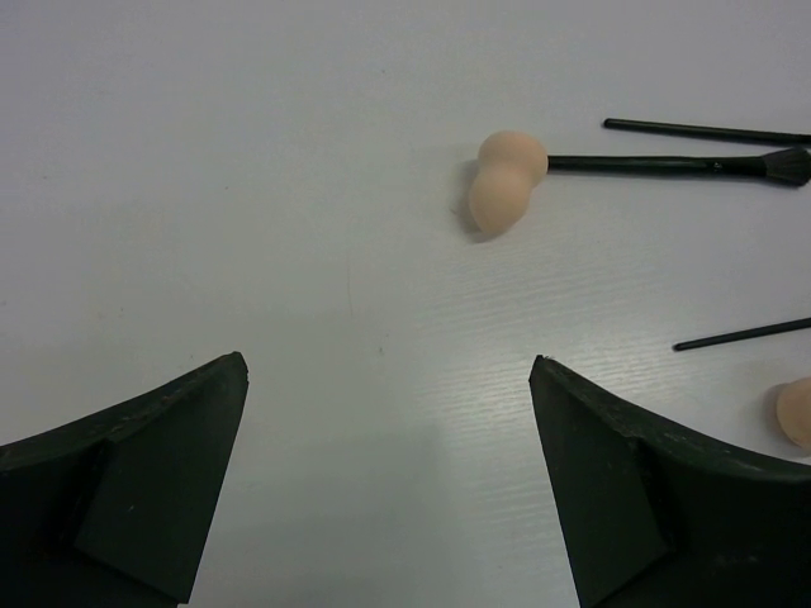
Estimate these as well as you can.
Fingertips: closer than 12 cm to the black brush located at <684, 164>? Return JSON.
=> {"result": false}
